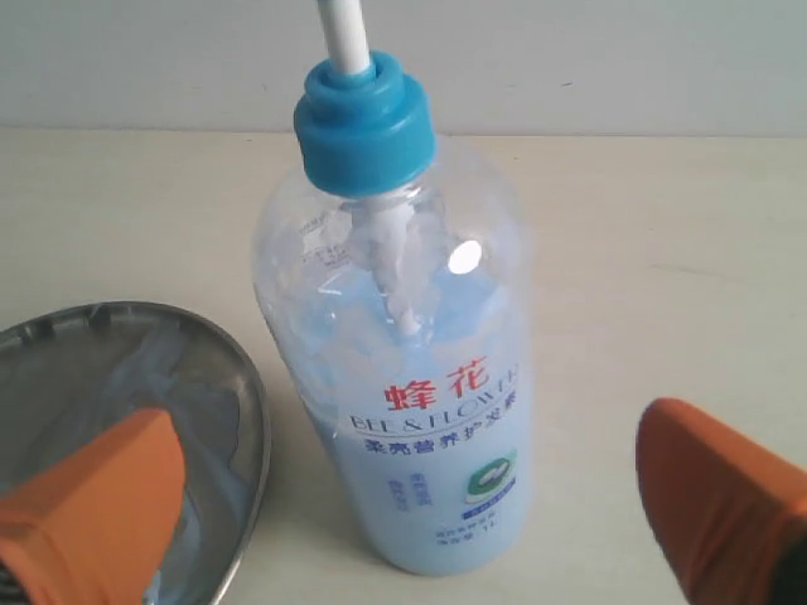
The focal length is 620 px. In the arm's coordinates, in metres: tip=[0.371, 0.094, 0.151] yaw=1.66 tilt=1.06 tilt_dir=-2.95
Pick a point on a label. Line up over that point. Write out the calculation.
Label: at (435, 385)
Spot straight below the gripper: below the image
Gap right in the image ≈ 0.002 m
Gap up in the image ≈ 0.038 m
Image right, in the arm's axes = (cos(yaw), sin(yaw)) = (cos(1.66), sin(1.66)) = (-0.089, 0.996)
Image up, in the arm's axes = (-sin(yaw), cos(yaw)) = (-0.996, -0.089)
Move = gap right · image right + gap up · image up = 0.002 · (-0.089, 0.996) + 0.038 · (-0.996, -0.089) = (-0.038, -0.001) m
New position = tip + move = (0.371, 0.094) + (-0.038, -0.001) = (0.333, 0.093) m
Length of the move = √((-0.038)² + (-0.001)²) = 0.038 m
Lined up before moving (within 0.02 m)? 0.038 ≥ 0.02, so no
